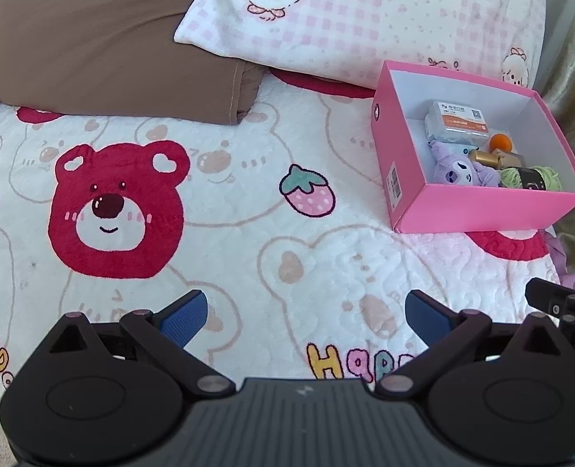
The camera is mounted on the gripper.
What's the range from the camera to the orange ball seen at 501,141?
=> It's about 39.6 centimeters away.
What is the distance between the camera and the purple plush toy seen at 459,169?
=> Depth: 34.2 centimeters.
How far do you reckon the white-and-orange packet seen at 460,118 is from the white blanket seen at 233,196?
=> Looks like 34.5 centimeters.
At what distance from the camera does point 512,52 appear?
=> 39.2 centimeters.
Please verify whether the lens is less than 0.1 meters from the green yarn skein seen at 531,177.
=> No
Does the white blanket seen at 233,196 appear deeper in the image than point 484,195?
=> Yes
